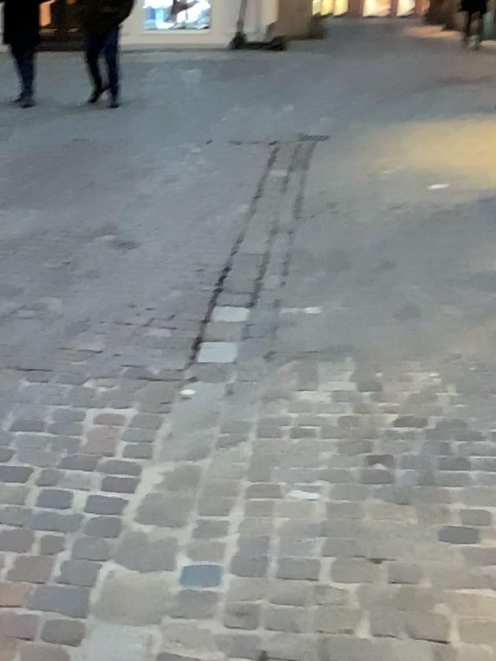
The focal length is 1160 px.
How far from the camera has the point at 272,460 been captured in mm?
3175

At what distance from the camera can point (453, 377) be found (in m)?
3.80

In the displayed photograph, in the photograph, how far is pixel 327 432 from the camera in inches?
132

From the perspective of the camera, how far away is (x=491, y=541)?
2708mm

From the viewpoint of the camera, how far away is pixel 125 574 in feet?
8.40

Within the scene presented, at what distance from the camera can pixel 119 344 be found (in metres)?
4.12

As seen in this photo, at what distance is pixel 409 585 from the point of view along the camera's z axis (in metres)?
2.52

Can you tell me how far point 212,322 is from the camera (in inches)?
174
